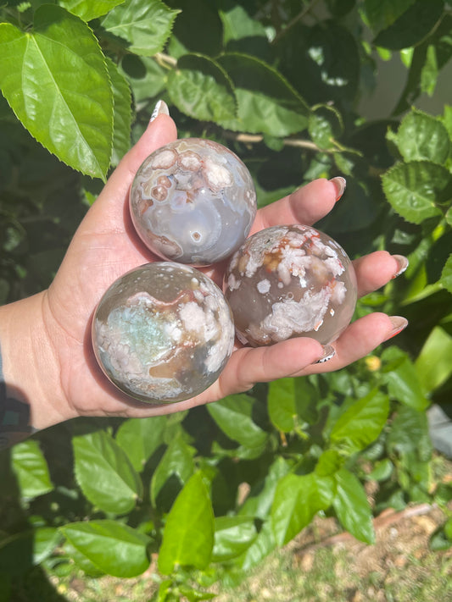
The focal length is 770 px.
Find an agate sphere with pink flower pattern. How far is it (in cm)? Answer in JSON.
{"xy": [164, 333], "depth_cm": 37.0}
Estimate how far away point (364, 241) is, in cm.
49.0
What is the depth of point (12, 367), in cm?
44.1
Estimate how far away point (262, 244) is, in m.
0.405
